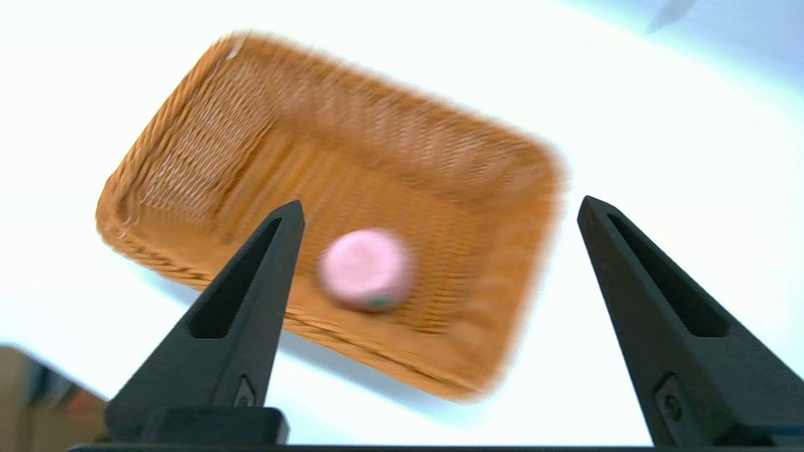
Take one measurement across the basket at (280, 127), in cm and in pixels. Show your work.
Physical size ≈ 31.4 cm
Opposite edges: (149, 123), (527, 286)
Size in pixels = √((527 - 149)² + (286 - 123)²) = 412 px
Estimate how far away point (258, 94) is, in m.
0.369
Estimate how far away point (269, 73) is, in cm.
35.2
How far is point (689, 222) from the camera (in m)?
0.421
